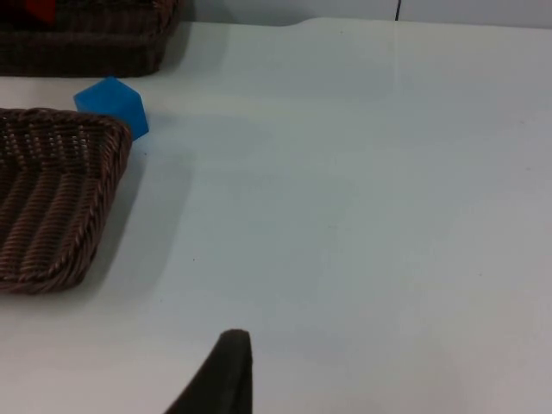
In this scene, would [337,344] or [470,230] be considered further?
[470,230]

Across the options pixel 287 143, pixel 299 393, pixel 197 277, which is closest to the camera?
pixel 299 393

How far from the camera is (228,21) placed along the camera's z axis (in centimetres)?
75.0

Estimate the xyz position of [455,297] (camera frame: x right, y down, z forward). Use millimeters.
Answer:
(152, 63, 444)

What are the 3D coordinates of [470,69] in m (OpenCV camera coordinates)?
(0.239, -0.187, 0.649)

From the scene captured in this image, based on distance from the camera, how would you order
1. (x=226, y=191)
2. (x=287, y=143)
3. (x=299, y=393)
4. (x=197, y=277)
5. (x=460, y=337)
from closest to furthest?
(x=299, y=393) → (x=460, y=337) → (x=197, y=277) → (x=226, y=191) → (x=287, y=143)

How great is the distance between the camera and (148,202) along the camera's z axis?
1.696ft

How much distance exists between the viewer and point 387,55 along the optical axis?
671 millimetres

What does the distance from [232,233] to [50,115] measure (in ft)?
0.675

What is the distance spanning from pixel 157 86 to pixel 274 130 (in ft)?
0.532

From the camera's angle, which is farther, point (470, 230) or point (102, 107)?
point (102, 107)

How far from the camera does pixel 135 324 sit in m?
0.431

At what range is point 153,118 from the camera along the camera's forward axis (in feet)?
1.960

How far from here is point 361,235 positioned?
48.7 centimetres

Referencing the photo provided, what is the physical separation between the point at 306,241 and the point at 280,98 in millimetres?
214

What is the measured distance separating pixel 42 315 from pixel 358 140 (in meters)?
0.353

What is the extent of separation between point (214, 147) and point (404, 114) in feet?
0.713

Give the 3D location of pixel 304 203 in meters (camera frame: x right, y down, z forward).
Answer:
(0.028, -0.018, 0.513)

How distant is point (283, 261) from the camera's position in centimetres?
46.9

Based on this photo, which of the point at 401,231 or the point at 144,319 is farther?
the point at 401,231

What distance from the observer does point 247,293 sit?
0.448 meters

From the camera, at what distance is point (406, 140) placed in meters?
0.569

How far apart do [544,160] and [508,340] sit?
0.224 meters
